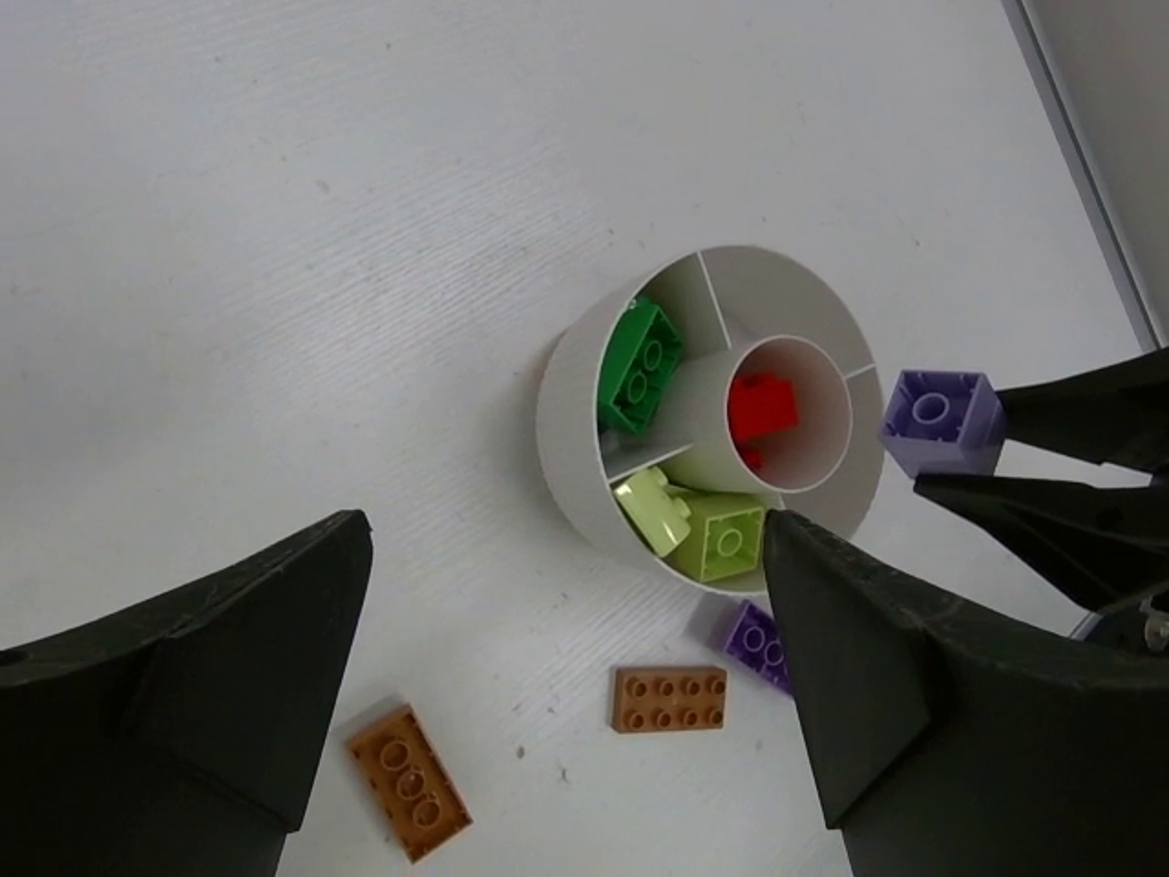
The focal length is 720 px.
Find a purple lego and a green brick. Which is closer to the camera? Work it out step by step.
Purple lego: pixel (943, 415), depth: about 26.2 cm
Green brick: pixel (643, 351), depth: about 29.5 cm
Depths: 26.2 < 29.5
Closer: purple lego
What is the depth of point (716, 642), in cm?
39.9
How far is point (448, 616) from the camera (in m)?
0.341
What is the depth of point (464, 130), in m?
0.352
